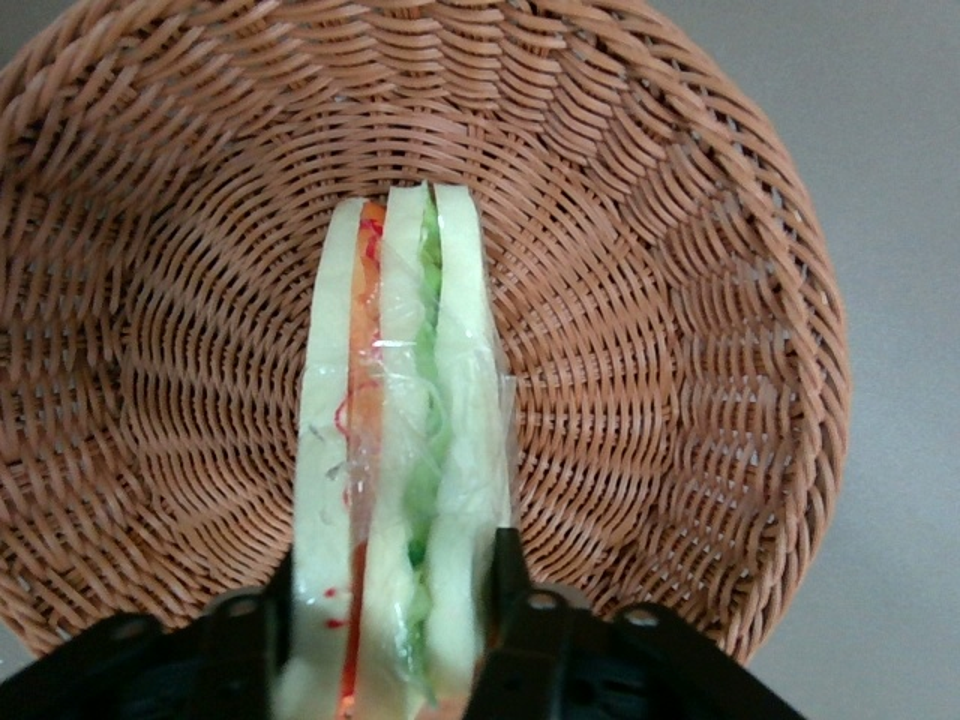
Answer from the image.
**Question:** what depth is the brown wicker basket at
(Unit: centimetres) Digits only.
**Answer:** 21.5

